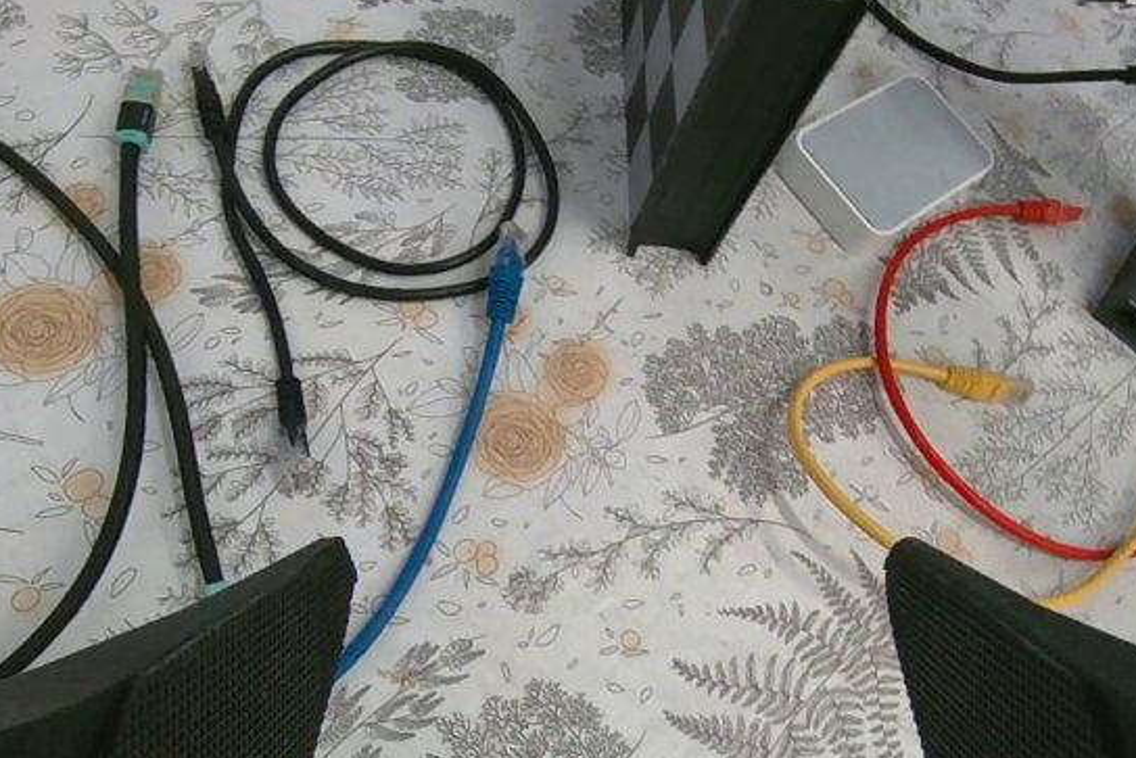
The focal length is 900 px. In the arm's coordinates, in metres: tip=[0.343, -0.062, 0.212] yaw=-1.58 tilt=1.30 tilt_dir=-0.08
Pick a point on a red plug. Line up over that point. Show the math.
Red plug: at (1038, 211)
Going straight down, the gripper lands at: (491, 705)
Gap right in the image ≈ 0.278 m
Gap up in the image ≈ 0.267 m
Image right, in the arm's axes = (cos(yaw), sin(yaw)) = (cos(-1.58), sin(-1.58)) = (-0.009, -1.000)
Image up, in the arm's axes = (-sin(yaw), cos(yaw)) = (1.000, -0.009)
Move = gap right × image right + gap up × image up = 0.278 × (-0.009, -1.000) + 0.267 × (1.000, -0.009) = (0.264, -0.280) m
New position = tip + move = (0.343, -0.062) + (0.264, -0.280) = (0.607, -0.342) m
Distance to move = √(0.264² + (-0.280)²) = 0.385 m
Lined up before moving (within 0.02 m)? 0.385 ≥ 0.02, so no
